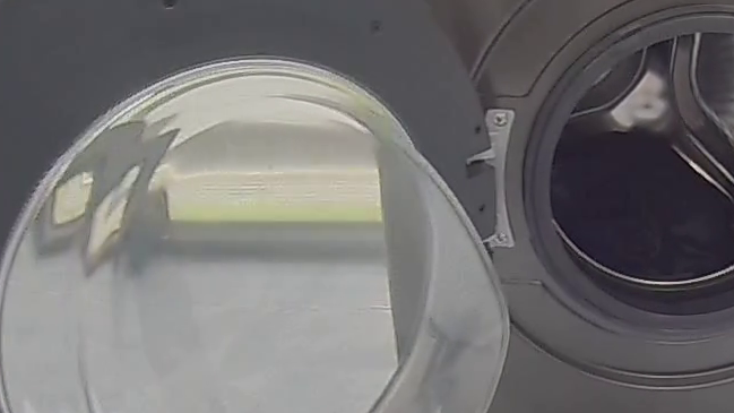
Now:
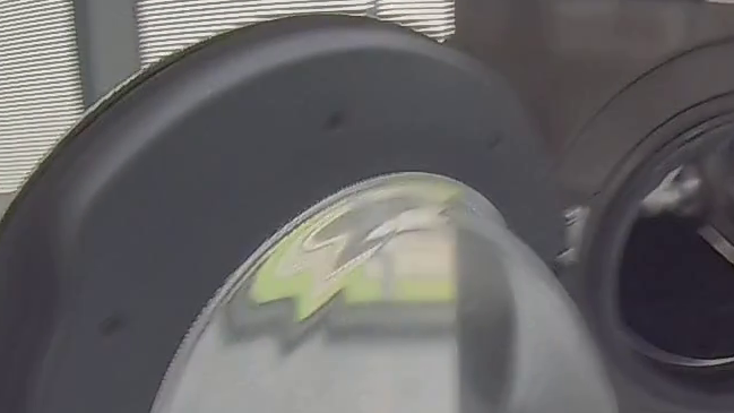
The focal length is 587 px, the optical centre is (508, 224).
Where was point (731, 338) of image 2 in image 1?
[691, 260]
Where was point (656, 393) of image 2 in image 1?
[600, 311]
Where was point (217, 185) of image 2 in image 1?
[48, 61]
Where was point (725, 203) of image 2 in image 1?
[700, 122]
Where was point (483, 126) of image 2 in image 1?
[361, 10]
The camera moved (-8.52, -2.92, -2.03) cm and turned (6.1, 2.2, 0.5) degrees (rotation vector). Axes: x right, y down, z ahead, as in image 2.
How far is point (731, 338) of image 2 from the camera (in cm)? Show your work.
Match in image 1: (691, 260)
Lens distortion: too large to triangulate
Depth ≈ 69.2 cm
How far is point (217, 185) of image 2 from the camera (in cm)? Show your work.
Match in image 1: (48, 61)
Lens distortion: too large to triangulate
Depth ≈ 22.3 cm
